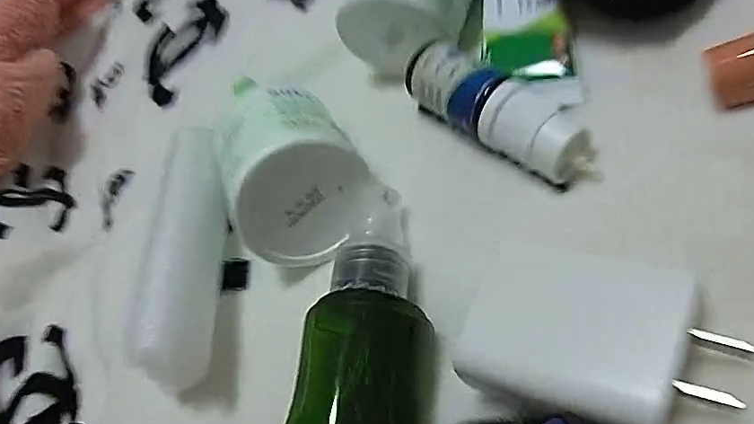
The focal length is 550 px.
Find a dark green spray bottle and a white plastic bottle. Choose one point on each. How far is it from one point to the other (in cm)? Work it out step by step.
Dark green spray bottle: pixel (360, 395), depth ~ 13.5 cm
White plastic bottle: pixel (180, 273), depth ~ 18.3 cm
Gap across the image ~ 6.4 cm
Depth gap = 18.3 - 13.5 = 4.8 cm
Distance = sqrt(gap across the image**2 + depth gap**2) = sqrt(6.4**2 + 4.8**2) = 8.0 cm
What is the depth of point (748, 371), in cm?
8.9
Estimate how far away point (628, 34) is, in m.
0.15
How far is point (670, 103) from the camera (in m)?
0.13
